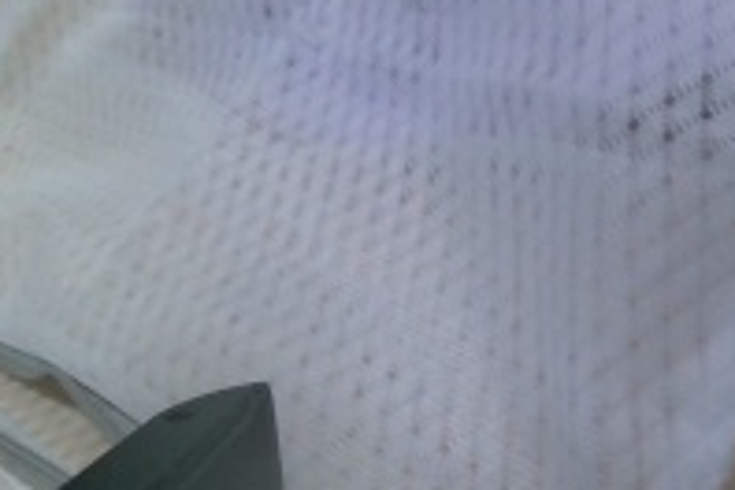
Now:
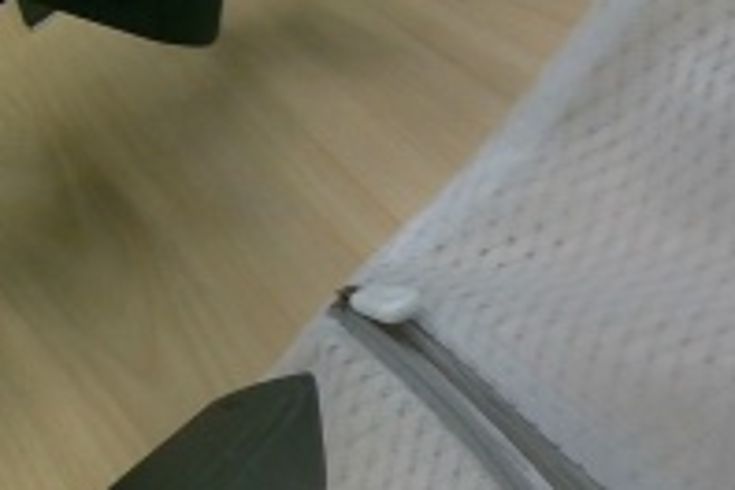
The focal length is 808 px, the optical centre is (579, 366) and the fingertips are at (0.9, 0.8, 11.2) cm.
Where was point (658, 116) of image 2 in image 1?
[51, 84]
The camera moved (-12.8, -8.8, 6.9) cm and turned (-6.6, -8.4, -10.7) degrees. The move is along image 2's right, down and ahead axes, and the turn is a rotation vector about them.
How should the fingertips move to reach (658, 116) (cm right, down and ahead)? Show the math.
Same point in image 1: (51, 84)
Lens distortion: small
Corrected for the turn = (51, 84) rotated by (6.6, 8.4, 10.7) degrees = (250, -81)
Disparity in x = 250 - 658 = -408 px
Pixels from centre = 250 - 579 = -329 px
Depth = (focal length * move right - pixels from centre * move ahead) / disparity = (808 * (-12.8) - (-329) * 6.9) / (-408) = (-10342.4 - (-2270.1)) / (-408) = -8072.3 / (-408) = 19.8 cm
Right of the camera = (x - centre x) * depth / focal length = (658 - 579) * 19.8 / 808 = 1.9 cm
Down from the camera = (y - centre y) * depth / focal length = (116 - 366) * 19.8 / 808 = -6.1 cm
From the fingertips = (right, down, depth) - fingertips = (1.9, -6.1, 19.8) - (0.9, 0.8, 11.2) = (1.0, -6.9, 8.6) cm
If I closed now, would that point be between the fingertips? no
